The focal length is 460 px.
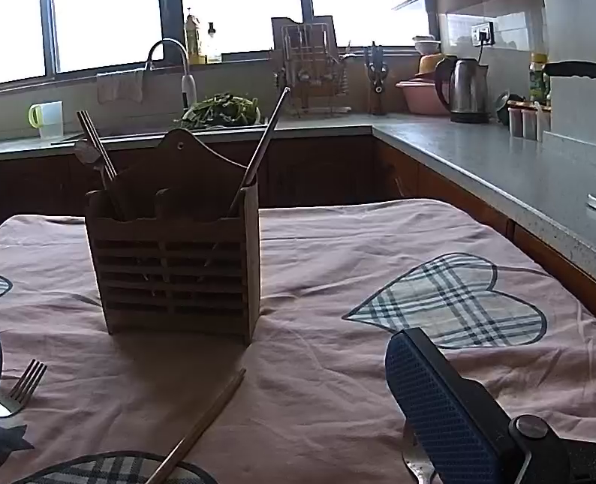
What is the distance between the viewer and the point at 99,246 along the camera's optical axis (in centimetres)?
37.6

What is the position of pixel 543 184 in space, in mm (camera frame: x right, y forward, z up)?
(397, 661, 78)

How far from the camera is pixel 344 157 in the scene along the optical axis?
147.0 centimetres

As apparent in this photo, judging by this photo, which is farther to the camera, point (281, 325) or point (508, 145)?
point (508, 145)

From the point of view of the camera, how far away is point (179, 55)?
1.841m

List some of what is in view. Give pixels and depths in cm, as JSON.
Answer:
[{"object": "steel fork", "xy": [18, 389], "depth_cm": 30.2}, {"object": "kettle", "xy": [465, 89], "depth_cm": 144.7}, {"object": "brown wooden utensil holder", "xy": [178, 251], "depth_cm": 37.2}, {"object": "pink cloth", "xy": [332, 393], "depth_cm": 32.7}]

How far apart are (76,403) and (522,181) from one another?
2.255ft

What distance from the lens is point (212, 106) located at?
5.402 feet

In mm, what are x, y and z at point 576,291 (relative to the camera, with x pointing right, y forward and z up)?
(313, 445, -61)

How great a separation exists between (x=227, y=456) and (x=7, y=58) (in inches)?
96.01

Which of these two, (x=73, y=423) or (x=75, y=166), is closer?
(x=73, y=423)

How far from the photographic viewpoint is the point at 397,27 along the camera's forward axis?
6.614ft

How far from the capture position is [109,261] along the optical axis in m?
0.380

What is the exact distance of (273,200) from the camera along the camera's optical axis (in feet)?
4.985

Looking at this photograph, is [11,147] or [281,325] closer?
[281,325]

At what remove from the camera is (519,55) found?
1354 millimetres

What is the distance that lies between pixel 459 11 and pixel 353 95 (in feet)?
2.097

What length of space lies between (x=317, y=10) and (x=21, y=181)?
1.515 metres
